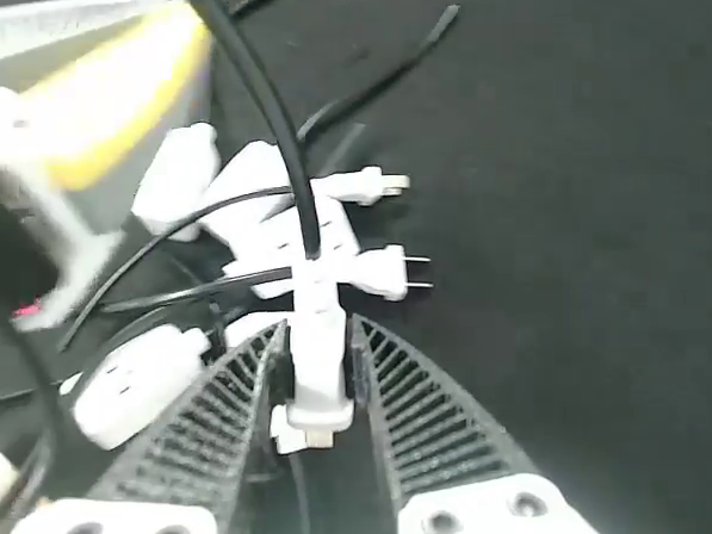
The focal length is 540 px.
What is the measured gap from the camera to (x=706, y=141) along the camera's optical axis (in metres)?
0.271

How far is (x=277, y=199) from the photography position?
23.9cm

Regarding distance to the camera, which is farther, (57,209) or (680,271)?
(680,271)

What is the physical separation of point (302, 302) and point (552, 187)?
0.589 feet

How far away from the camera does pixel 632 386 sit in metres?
0.232

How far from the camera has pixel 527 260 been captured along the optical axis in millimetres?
253

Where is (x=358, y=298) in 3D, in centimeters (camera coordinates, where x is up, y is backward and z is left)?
(-1.5, -24.9, -0.1)

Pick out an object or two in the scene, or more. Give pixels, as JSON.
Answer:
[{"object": "thick black cable", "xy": [268, 117]}]

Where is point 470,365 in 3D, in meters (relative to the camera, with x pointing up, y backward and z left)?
(-0.043, -0.238, -0.050)

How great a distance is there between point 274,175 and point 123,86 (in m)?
0.127

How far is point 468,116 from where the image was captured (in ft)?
0.917

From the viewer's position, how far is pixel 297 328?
0.126 metres

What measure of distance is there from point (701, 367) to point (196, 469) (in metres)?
0.229

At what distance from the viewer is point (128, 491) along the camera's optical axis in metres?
0.081

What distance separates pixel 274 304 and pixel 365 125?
10.4 cm

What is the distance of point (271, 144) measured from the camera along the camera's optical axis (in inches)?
10.86

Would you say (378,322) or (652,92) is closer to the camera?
(378,322)

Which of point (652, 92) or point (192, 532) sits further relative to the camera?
point (652, 92)
